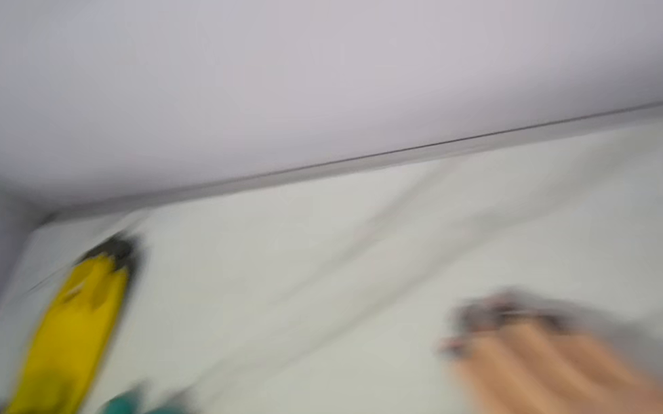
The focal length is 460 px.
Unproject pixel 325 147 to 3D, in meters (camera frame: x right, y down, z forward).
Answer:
(-0.004, -0.051, 0.432)

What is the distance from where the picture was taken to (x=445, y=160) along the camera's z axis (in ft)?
1.113

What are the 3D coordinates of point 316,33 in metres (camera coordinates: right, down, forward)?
(-0.008, -0.112, 0.323)

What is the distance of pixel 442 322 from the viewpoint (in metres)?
0.282

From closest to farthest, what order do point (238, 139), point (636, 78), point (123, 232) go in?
point (636, 78) → point (238, 139) → point (123, 232)

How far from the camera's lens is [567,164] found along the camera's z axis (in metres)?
0.281

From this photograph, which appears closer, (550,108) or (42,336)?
(550,108)

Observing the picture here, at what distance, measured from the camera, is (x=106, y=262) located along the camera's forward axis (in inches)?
19.95

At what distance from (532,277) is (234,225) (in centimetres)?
28.7

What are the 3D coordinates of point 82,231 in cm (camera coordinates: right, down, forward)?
(-33.5, 3.3, 65.0)

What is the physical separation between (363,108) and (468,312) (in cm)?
17.6

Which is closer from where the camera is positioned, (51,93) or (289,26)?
(289,26)

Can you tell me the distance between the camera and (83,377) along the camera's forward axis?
46.7 centimetres

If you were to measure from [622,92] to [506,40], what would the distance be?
84 millimetres

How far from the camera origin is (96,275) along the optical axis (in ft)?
1.663

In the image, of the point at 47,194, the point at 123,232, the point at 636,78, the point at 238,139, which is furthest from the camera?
the point at 47,194

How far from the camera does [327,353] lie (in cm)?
32.3

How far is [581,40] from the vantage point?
0.265m

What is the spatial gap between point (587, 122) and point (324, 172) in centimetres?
21.4

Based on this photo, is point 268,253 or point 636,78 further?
point 268,253

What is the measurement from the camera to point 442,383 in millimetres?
265

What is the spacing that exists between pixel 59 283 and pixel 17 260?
0.173 meters

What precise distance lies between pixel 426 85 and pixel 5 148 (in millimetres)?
568
